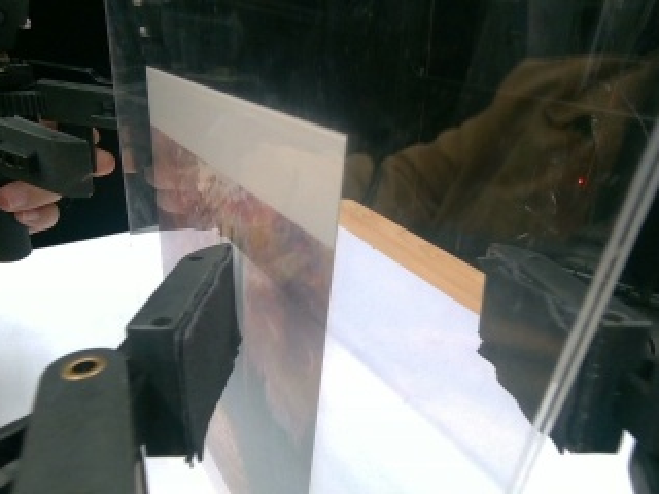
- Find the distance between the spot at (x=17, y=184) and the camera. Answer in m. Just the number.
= 0.241
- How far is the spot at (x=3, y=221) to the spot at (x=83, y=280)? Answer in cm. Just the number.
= 23.8
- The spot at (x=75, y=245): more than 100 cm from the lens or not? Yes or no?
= No
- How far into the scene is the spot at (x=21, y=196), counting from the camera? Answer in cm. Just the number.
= 24.1
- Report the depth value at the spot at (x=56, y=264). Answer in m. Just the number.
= 0.501
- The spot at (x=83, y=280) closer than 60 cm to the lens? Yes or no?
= Yes
